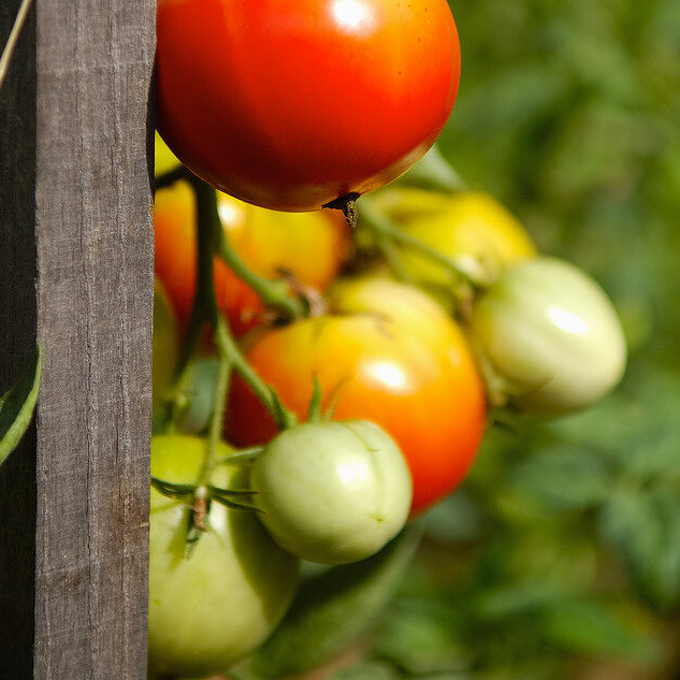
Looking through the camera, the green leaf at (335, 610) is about 19.6 in away.
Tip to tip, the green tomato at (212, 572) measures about 2.3 in.
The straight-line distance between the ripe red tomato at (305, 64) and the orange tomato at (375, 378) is 4.5 in.
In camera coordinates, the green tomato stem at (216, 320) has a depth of 17.3 in.
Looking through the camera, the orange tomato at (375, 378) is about 17.8 in away.
